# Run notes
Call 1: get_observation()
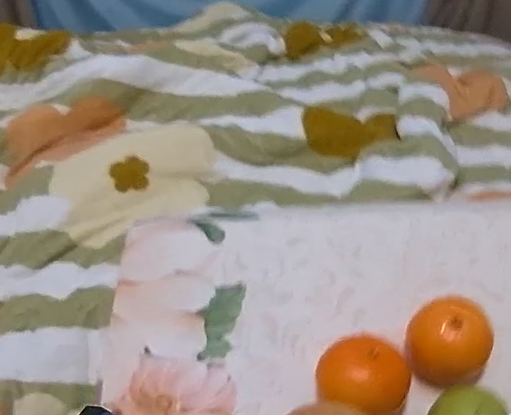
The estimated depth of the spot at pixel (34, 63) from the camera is 90 cm.
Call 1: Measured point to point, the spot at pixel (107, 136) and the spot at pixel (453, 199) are 60 cm apart.
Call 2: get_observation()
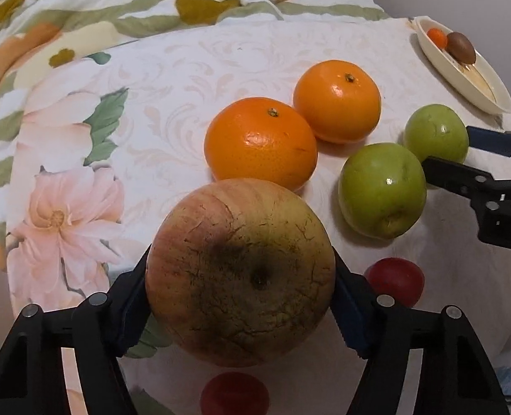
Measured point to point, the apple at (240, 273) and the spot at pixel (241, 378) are 7 cm apart.
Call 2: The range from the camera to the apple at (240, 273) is 7 cm.
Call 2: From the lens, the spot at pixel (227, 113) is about 12 cm away.
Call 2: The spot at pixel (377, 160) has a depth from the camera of 11 cm.
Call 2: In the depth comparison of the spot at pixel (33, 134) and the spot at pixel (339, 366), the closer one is the spot at pixel (339, 366).
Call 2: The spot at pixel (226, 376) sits 10 cm from the camera.
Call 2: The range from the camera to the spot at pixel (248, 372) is 11 cm.
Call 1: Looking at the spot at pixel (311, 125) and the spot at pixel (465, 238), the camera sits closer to the spot at pixel (465, 238).
